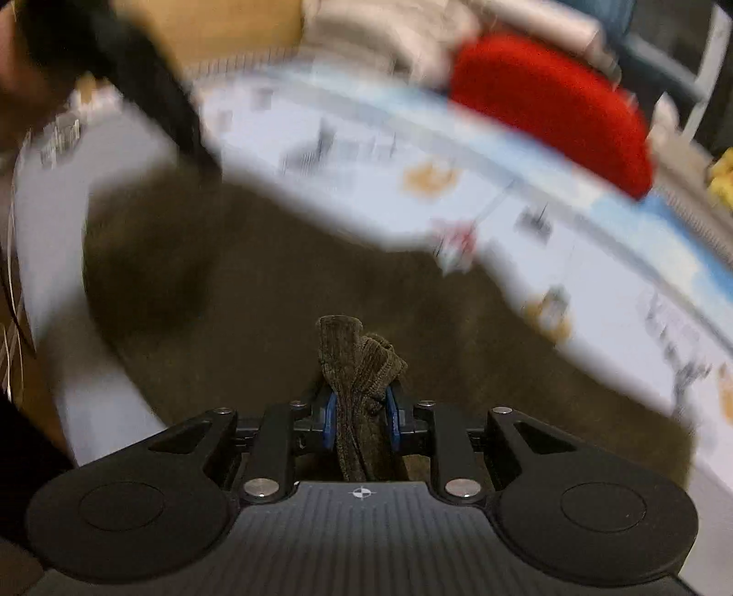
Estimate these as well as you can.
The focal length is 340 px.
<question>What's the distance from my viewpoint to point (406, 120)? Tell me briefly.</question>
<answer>Estimated at 60.0cm.</answer>
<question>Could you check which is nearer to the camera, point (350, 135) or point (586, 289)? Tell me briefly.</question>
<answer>Point (586, 289), I think.</answer>
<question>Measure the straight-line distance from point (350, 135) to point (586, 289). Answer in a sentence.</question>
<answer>I'd say 41.7cm.</answer>
